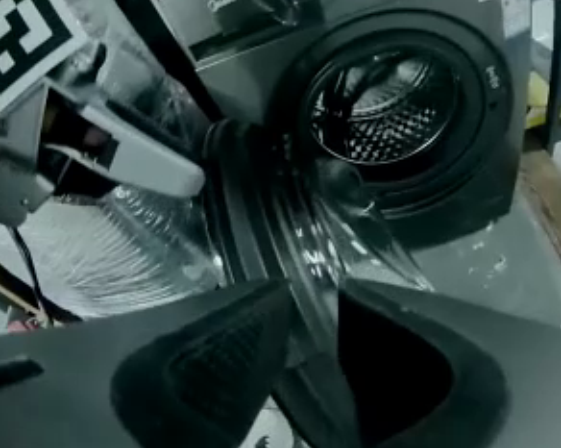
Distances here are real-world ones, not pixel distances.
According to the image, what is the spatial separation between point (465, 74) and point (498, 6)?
0.129 meters

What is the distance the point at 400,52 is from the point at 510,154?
0.382 meters

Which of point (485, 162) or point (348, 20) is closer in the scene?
point (348, 20)

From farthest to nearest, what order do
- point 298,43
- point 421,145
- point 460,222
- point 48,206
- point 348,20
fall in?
point 460,222 > point 421,145 > point 48,206 > point 298,43 > point 348,20

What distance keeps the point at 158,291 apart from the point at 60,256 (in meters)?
0.242

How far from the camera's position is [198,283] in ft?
2.433

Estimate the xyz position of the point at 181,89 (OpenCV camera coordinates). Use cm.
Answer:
(-31.5, -39.7, 80.9)

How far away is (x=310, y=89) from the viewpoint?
446 mm

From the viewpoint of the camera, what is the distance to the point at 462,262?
740 mm

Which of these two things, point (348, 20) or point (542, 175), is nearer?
point (348, 20)

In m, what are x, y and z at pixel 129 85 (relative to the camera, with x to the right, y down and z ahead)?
(-0.359, -0.299, 0.585)

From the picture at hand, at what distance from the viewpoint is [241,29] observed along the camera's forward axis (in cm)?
37.0

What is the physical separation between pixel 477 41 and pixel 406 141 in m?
0.353

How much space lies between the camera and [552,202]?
0.679 metres

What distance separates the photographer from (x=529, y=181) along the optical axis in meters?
0.744

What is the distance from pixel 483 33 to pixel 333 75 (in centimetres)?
25.7

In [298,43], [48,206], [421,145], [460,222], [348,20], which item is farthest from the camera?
[460,222]

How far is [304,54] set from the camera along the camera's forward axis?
390 mm

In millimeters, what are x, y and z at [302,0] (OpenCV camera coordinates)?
(25, -304, 321)

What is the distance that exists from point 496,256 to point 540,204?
23.7 cm

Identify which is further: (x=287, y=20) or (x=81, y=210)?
(x=81, y=210)

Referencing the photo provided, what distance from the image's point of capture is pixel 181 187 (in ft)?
0.674

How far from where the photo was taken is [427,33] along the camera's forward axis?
1.118 ft
